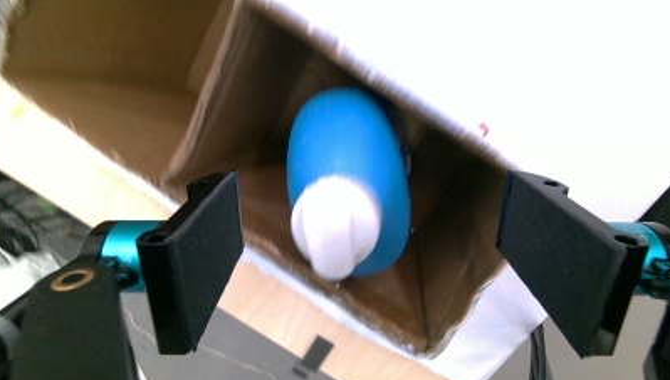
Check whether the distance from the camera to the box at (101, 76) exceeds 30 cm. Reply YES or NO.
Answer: NO
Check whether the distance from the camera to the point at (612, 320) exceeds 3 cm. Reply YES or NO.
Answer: YES
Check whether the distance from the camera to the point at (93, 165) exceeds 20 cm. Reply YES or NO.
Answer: YES
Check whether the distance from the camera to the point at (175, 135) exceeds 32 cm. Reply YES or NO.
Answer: NO
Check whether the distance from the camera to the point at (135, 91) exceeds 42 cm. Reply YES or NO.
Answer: NO
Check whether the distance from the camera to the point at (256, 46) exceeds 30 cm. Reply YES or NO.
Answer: NO
